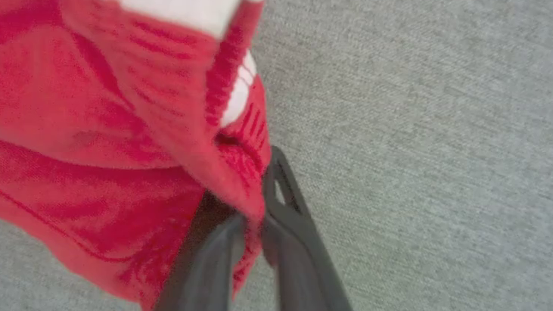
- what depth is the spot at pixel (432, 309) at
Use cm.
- 13.3 centimetres
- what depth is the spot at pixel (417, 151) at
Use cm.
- 12.5 centimetres
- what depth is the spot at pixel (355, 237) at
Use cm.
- 12.9 centimetres
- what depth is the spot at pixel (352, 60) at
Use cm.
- 12.2 centimetres
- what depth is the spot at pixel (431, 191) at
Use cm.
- 12.7 centimetres
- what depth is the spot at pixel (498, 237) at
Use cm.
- 12.9 centimetres
